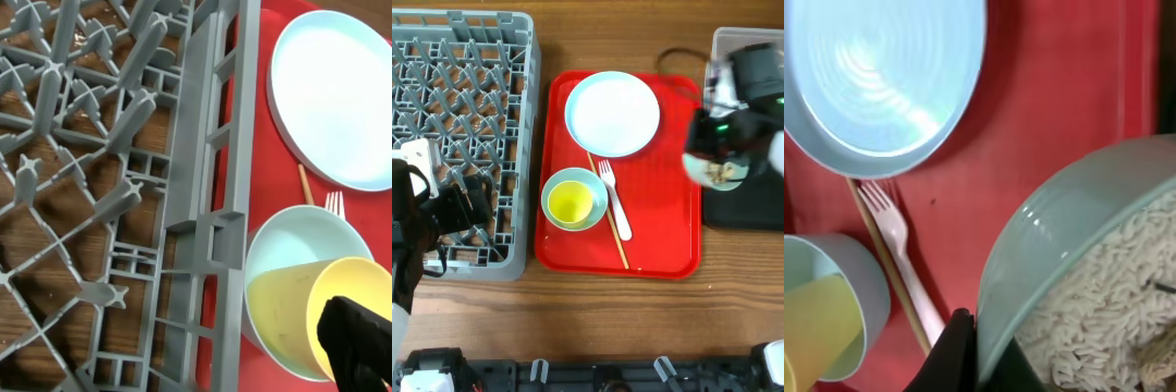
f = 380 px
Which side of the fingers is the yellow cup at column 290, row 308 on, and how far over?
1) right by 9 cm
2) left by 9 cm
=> 1
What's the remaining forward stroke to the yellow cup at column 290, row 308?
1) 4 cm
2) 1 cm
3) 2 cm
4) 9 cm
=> 4
